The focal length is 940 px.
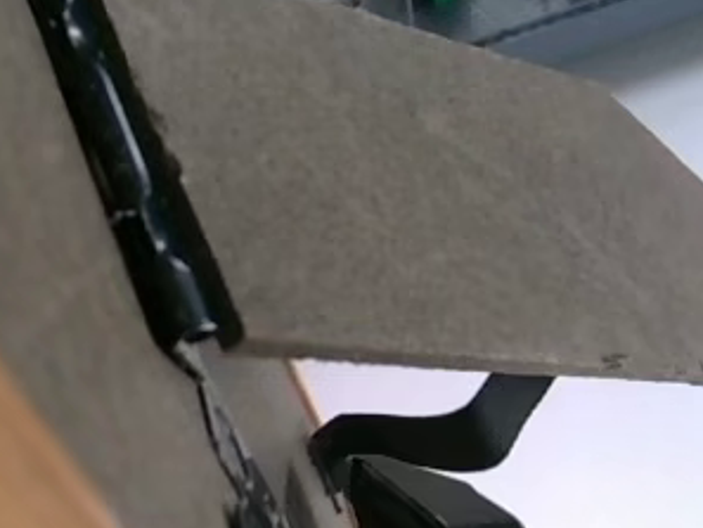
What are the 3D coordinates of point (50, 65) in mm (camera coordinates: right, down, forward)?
(-21, -14, 65)

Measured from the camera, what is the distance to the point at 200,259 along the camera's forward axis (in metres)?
0.062

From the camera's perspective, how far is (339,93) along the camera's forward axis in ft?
0.268

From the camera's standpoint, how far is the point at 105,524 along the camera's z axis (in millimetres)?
60

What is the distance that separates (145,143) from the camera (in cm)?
6.5

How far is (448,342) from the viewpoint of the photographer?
0.241 feet

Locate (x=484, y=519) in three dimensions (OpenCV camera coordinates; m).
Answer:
(0.010, 0.020, 0.073)

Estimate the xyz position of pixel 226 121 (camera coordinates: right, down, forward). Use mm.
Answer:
(-10, -11, 71)

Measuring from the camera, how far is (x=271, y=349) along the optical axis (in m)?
0.062

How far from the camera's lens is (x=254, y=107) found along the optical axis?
73 mm

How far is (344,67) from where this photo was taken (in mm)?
85

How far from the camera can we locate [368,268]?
0.071 m
